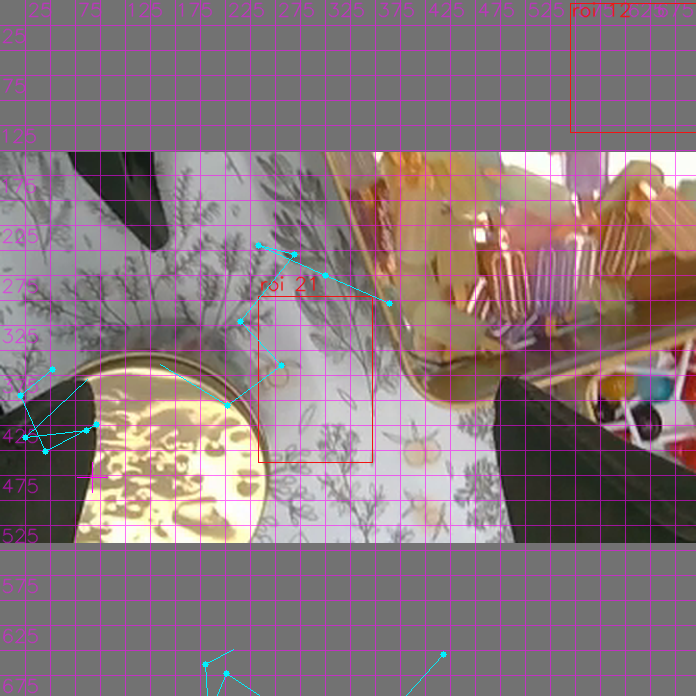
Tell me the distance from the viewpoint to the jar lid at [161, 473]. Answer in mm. Maybe 258 mm.
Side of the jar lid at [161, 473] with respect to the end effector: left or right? Looks like left.
